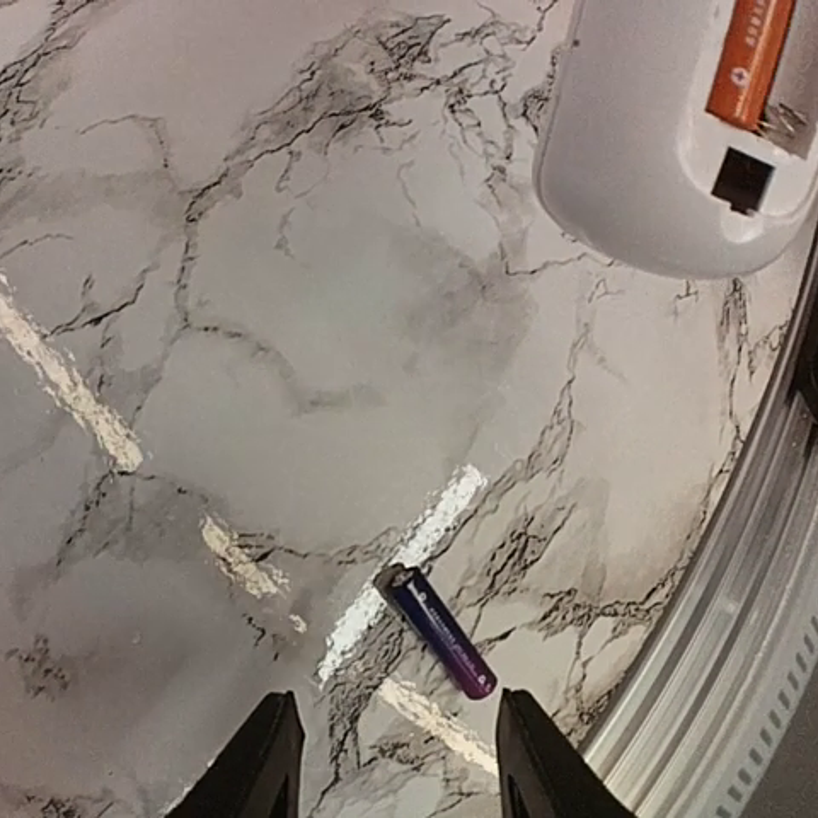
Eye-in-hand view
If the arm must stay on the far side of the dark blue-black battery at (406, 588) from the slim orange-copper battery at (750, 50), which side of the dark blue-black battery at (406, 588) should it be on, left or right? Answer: Left
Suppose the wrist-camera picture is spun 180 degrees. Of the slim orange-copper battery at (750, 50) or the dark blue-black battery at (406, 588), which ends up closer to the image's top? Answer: The dark blue-black battery
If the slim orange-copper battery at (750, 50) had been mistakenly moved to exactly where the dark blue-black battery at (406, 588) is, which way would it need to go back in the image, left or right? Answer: Right
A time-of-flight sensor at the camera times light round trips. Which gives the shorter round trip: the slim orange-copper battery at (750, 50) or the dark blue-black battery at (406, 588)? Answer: The slim orange-copper battery
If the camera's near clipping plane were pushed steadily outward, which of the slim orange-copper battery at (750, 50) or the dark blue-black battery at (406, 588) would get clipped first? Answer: The slim orange-copper battery
